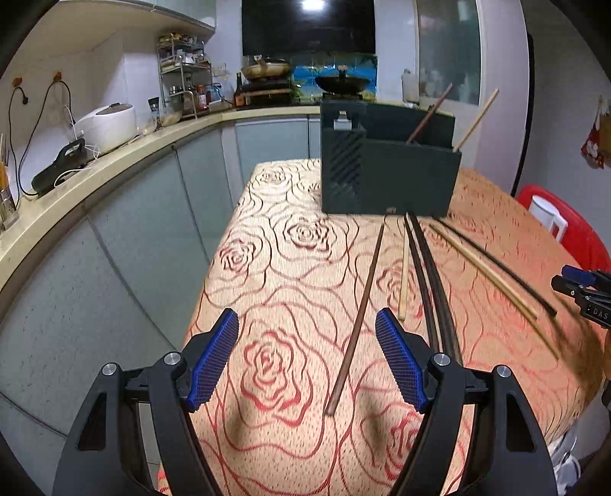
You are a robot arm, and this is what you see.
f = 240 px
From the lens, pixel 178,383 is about 6.2 cm away.
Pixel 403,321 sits 19.3 cm from the camera.
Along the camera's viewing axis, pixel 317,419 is 13.2 cm out.
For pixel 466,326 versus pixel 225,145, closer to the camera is pixel 466,326.
